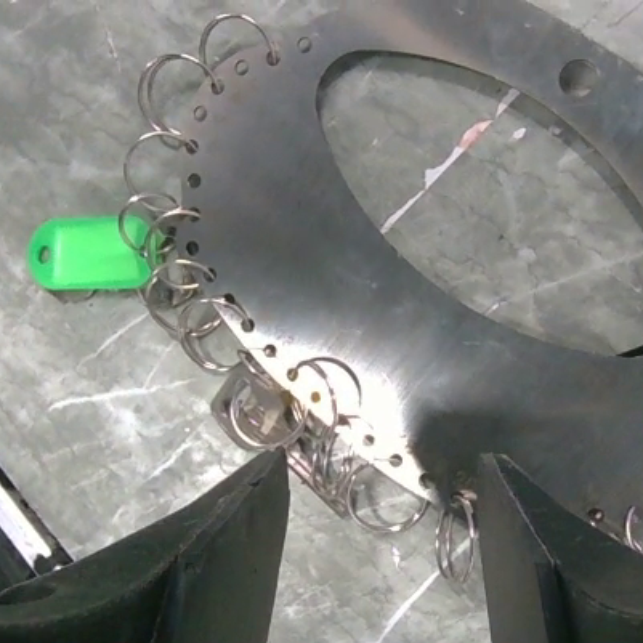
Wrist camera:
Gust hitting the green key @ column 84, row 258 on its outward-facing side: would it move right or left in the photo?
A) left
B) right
B
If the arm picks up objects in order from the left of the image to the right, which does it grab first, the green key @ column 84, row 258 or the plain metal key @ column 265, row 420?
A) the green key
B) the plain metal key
A
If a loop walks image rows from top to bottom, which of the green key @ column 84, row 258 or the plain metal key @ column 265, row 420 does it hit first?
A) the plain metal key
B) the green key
B
